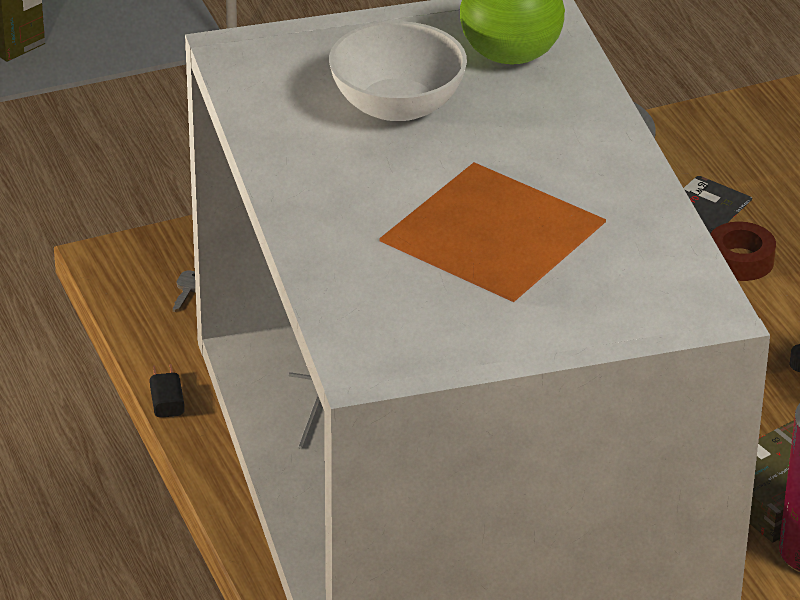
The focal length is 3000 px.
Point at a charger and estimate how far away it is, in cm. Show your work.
Pixel: (166, 394)
Opposite edges: (151, 393), (181, 388)
Apparent span = √((181 − 151)² + (393 − 388)²) = 30 px
Physical span ≈ 2.3 cm
Depth = focal length × physical span ÷ apparent span = 3000 × 2.3 ÷ 30 = 230.0 cm
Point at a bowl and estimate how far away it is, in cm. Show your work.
Pixel: (397, 69)
Opposite edges: (331, 71), (464, 71)
Apparent span = 464 − 331 = 133 px
Physical span ≈ 9.3 cm
Depth = focal length × physical span ÷ apparent span = 3000 × 9.3 ÷ 133 = 209.8 cm
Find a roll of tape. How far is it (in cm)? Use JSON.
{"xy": [748, 241], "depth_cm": 243.5}
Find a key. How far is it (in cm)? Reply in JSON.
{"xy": [186, 286], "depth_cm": 239.0}
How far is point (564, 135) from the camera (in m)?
2.07
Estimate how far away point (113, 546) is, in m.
3.23
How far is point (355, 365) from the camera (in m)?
1.87
